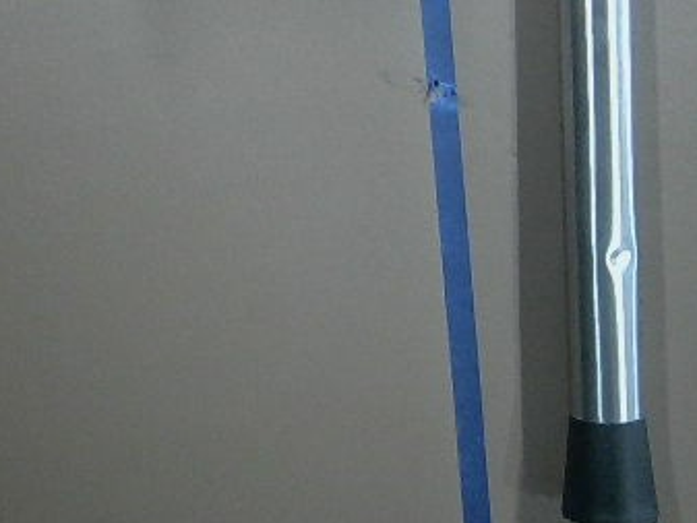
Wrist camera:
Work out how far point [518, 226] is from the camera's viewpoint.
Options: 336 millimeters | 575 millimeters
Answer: 336 millimeters
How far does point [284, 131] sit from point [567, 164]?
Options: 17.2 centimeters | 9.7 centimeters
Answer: 9.7 centimeters
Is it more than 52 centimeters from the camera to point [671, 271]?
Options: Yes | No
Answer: No
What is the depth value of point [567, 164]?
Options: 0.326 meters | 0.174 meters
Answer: 0.326 meters
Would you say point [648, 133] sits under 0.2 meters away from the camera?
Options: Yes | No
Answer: No
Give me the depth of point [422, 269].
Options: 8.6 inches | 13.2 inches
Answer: 13.2 inches
